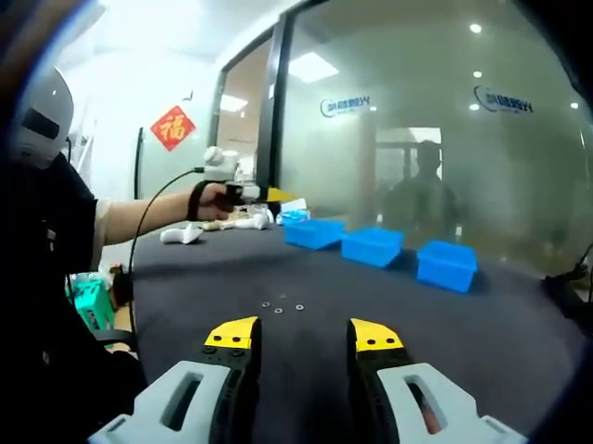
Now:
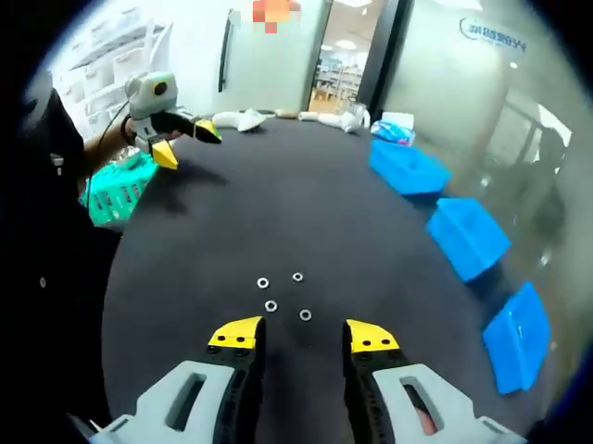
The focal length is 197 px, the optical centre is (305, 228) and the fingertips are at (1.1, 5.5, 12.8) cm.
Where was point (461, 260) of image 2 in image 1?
[376, 258]
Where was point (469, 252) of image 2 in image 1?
[380, 251]
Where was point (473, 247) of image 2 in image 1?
[380, 245]
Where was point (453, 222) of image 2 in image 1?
[358, 241]
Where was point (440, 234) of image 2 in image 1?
[353, 253]
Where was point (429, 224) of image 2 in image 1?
[342, 252]
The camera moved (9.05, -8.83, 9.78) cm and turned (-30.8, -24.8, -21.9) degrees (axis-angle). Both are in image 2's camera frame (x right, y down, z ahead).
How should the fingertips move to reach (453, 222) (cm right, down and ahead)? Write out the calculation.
Match in image 1: (358, 241)
Lens distortion: significant, but it mostly cancels in the depth
Corrected for the turn = (358, 241) rotated by (30.8, 24.8, 21.9) degrees = (493, 166)
Disparity in y = 166 - 222 = -56 px
Pixels from centre = 166 - 228 = -62 px
Depth = (focal length × move down - pixels from centre × move ahead) / disparity = (197 × (-8.83) - (-62) × 9.78) / (-56) = (-1739.51 - (-606.36)) / (-56) = -1133.15 / (-56) = 20.2 cm
Right of the camera ≈ 19.3 cm
Down from the camera ≈ -0.8 cm
From the fingertips = (right, down, depth) - fingertips = (19.3, -0.8, 20.2) - (1.1, 5.5, 12.8) = (18.2, -6.3, 7.4) cm
Between the fingers? no
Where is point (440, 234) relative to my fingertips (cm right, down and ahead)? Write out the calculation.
Match in image 1: (353, 253)
Lens distortion: significant, but it mostly cancels in the depth
Corrected for the turn = (353, 253) rotated by (30.8, 24.8, 21.9) degrees = (474, 179)
Disparity in y = 179 - 234 = -55 px
Pixels from centre = 179 - 228 = -49 px
Depth = (focal length × move down - pixels from centre × move ahead) / disparity = (197 × (-8.83) - (-49) × 9.78) / (-55) = (-1739.51 - (-479.22)) / (-55) = -1260.29 / (-55) = 22.9 cm
Right of the camera ≈ 19.1 cm
Down from the camera ≈ 0.9 cm
From the fingertips = (right, down, depth) - fingertips = (19.1, 0.9, 22.9) - (1.1, 5.5, 12.8) = (18.0, -4.6, 10.1) cm
Between the fingers? no
